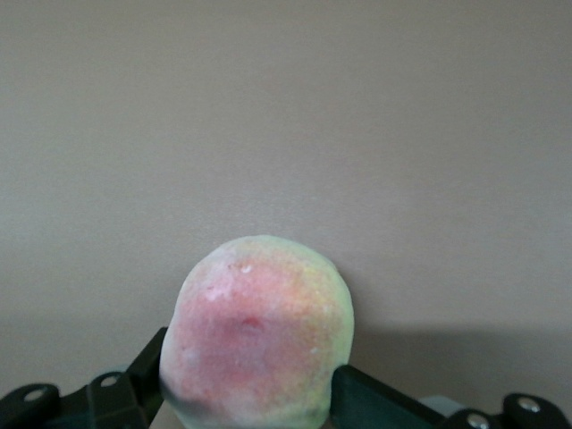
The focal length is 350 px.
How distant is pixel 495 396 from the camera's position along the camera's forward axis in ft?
0.507

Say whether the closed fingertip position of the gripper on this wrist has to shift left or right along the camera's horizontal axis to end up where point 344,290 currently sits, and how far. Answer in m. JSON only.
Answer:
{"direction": "right", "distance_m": 0.033}

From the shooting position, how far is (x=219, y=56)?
0.215m

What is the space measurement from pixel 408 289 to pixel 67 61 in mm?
259

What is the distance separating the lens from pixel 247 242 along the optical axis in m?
0.130

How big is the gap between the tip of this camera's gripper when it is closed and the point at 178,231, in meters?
0.079

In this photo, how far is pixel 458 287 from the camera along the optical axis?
0.166 metres

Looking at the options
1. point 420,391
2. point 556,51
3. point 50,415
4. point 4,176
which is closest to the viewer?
point 50,415

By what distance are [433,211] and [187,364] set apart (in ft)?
0.440

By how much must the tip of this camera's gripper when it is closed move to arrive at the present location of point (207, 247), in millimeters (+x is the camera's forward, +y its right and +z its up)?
(26, -33, 43)

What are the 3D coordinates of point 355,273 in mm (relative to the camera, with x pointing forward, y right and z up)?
(175, 34, -29)

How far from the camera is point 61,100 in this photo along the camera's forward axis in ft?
0.741

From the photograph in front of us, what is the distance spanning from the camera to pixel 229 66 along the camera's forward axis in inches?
8.35

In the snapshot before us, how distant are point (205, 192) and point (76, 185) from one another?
8.4cm

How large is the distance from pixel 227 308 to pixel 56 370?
0.455ft

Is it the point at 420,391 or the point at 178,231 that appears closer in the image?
the point at 420,391

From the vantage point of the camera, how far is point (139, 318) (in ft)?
0.614

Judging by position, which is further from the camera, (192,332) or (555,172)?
(555,172)

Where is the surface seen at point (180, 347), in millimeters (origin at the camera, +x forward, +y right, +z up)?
(115, -36, -44)

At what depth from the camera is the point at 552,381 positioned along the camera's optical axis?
152mm

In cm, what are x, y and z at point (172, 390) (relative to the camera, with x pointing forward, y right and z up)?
(11.3, -3.8, -5.7)

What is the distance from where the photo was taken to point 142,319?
18.7 centimetres

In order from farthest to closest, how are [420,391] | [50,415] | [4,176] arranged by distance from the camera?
[4,176]
[420,391]
[50,415]

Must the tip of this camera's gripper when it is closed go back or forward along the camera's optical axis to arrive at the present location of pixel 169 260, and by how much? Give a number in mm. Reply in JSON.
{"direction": "forward", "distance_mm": 28}

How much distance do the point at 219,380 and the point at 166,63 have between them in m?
0.195

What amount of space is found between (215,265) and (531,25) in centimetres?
21.1

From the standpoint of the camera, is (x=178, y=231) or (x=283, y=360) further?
(x=178, y=231)
